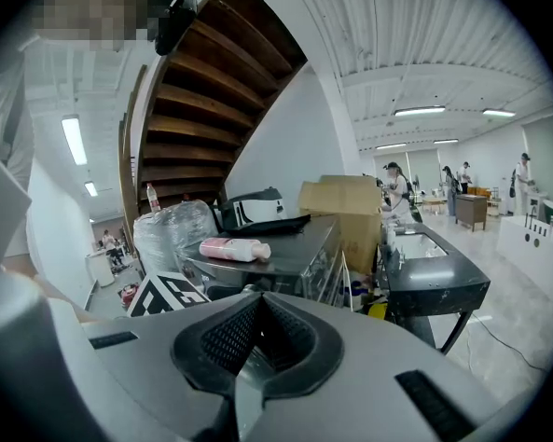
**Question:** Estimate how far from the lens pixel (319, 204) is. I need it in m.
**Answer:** 0.944 m, roughly.

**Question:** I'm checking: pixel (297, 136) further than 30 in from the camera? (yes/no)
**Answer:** yes

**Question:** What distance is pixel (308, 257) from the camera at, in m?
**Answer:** 0.272 m.

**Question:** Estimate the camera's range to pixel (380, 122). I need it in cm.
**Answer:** The camera is 269.1 cm from pixel (380, 122).

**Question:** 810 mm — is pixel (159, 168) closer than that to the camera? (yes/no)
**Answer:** no

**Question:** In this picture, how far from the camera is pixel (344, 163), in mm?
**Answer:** 1384 mm or so.

